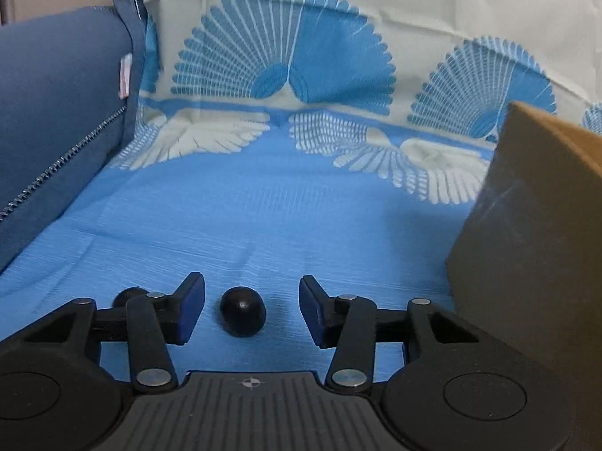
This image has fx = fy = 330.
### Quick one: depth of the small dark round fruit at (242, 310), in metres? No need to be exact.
0.17

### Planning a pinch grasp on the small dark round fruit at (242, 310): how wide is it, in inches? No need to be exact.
1

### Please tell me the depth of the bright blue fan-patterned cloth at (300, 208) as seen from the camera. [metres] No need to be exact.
0.26

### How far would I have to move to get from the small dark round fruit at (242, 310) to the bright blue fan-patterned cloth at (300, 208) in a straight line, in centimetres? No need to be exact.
12

